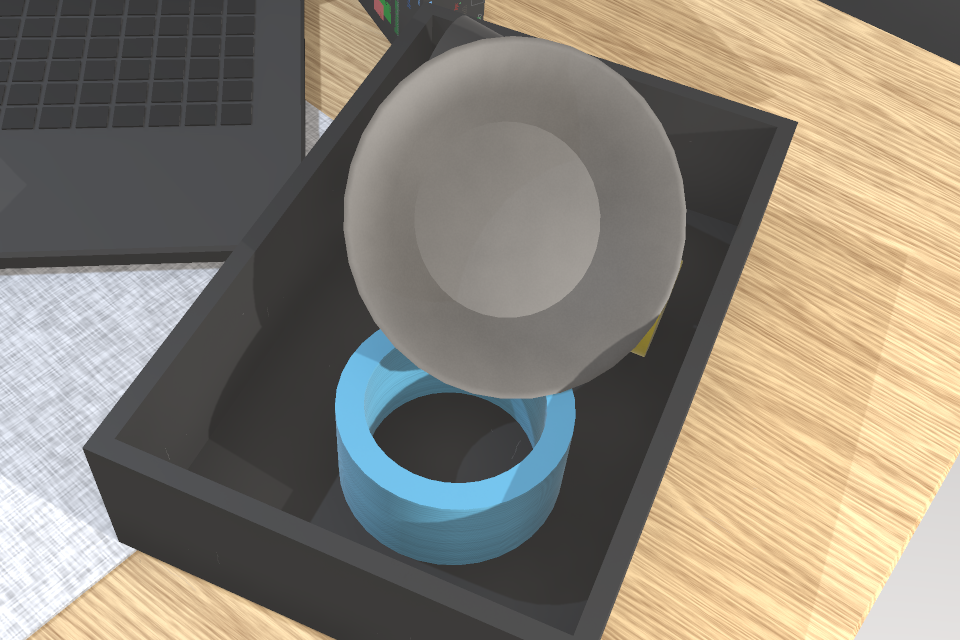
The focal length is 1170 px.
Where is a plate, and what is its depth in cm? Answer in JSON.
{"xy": [514, 217], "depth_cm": 49.6}
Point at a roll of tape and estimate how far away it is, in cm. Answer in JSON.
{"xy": [433, 506], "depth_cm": 45.3}
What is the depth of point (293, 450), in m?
0.520
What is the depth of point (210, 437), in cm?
52.2
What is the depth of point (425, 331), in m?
0.477
